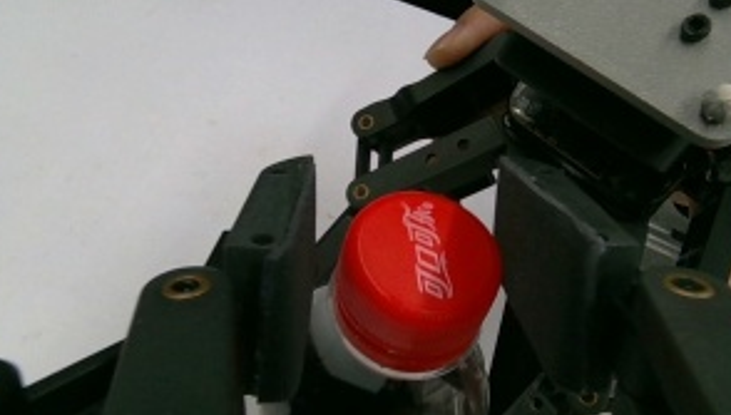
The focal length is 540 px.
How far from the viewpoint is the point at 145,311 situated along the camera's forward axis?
0.222 ft

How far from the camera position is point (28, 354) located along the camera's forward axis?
10.12 inches

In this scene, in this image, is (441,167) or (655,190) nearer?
(655,190)

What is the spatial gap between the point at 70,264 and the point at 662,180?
28.0 cm

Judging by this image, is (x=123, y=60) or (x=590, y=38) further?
(x=123, y=60)

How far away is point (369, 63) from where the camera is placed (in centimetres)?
45.3

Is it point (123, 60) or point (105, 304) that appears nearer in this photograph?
point (105, 304)

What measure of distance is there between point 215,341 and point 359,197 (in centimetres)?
10.9

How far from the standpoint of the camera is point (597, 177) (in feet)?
0.462

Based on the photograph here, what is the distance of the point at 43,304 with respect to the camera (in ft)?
0.894

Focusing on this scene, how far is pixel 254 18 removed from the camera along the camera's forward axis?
1.494 feet

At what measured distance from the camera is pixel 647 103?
0.091 m

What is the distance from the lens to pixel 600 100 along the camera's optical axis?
11.0 cm

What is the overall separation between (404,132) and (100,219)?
0.215 meters

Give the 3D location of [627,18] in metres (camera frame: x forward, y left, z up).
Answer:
(0.093, -0.046, 0.033)

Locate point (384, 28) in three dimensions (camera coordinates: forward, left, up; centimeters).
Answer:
(48.8, -1.7, 16.3)

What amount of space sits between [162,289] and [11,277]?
0.846 ft

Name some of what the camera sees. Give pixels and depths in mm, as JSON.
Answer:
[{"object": "red cap", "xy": [416, 269], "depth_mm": 101}]
